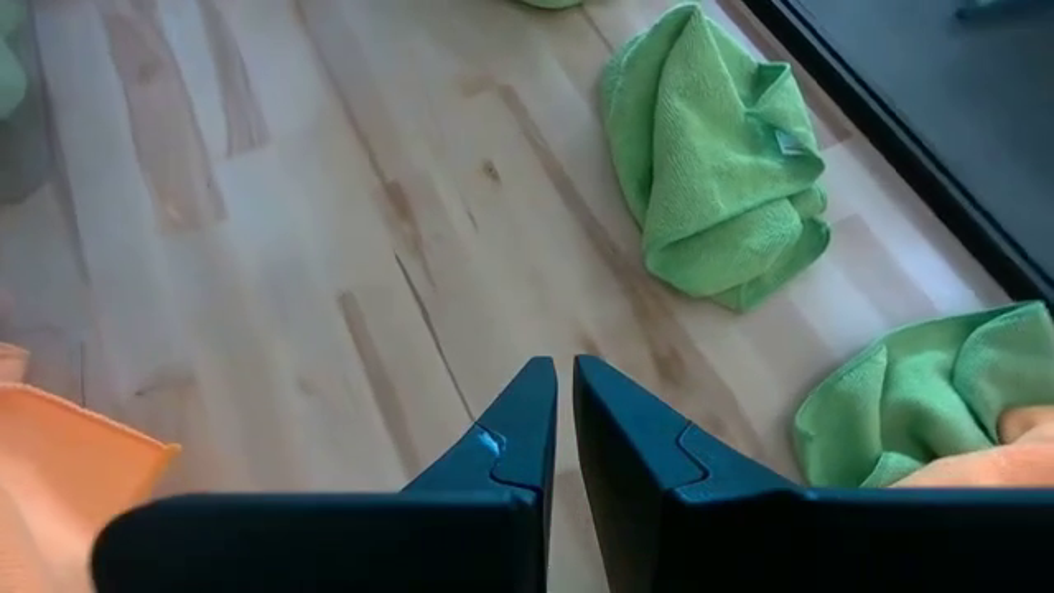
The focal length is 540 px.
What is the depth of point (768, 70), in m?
0.391
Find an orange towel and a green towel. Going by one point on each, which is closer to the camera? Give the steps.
Orange towel: pixel (83, 466), depth ≈ 24.1 cm
Green towel: pixel (718, 165), depth ≈ 32.8 cm
Compare the depths: 24.1 < 32.8
Closer to the camera: orange towel
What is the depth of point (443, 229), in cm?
35.3
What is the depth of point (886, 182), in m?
0.390
